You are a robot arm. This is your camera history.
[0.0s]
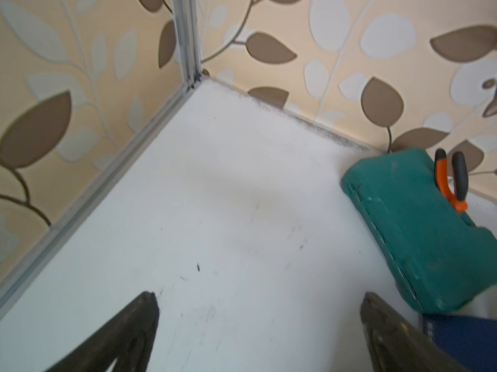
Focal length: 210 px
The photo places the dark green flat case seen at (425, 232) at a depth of 313 mm.
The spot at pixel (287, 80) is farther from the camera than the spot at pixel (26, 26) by 232 mm.
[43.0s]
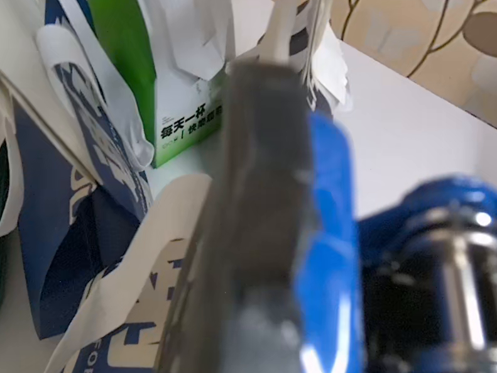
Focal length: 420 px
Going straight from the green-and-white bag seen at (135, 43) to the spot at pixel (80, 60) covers 117 mm.
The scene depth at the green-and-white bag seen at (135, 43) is 380 mm.
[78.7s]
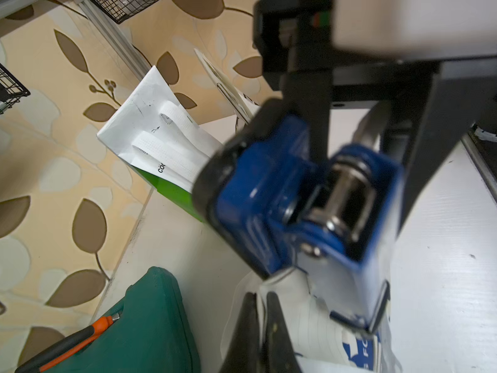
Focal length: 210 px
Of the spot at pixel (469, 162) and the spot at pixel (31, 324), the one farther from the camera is the spot at pixel (31, 324).
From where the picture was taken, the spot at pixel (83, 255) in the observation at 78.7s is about 478 mm away.
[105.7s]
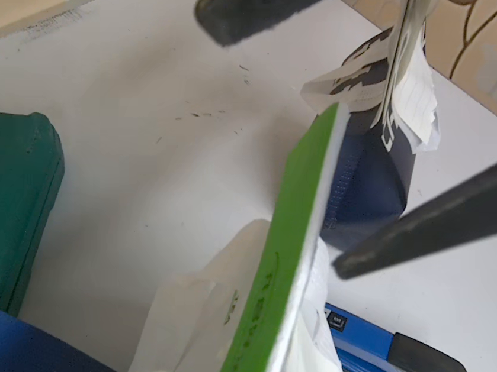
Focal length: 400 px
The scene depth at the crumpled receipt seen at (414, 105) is 295 mm.
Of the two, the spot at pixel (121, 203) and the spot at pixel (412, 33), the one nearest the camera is the spot at pixel (412, 33).
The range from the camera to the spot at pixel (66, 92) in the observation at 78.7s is 490 mm.
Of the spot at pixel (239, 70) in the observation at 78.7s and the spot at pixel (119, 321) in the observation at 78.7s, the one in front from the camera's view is the spot at pixel (119, 321) in the observation at 78.7s.
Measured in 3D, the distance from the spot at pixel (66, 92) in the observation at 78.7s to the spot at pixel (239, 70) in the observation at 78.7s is 427 mm.
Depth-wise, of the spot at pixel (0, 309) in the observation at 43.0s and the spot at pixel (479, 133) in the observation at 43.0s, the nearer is the spot at pixel (0, 309) in the observation at 43.0s.
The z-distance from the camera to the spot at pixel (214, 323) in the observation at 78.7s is 342 mm.
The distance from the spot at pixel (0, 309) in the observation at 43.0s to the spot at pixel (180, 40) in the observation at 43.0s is 257 mm.
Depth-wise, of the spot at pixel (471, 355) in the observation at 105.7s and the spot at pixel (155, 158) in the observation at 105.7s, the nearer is the spot at pixel (471, 355) in the observation at 105.7s.
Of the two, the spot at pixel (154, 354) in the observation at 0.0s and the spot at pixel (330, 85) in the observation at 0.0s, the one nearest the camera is the spot at pixel (154, 354) in the observation at 0.0s.
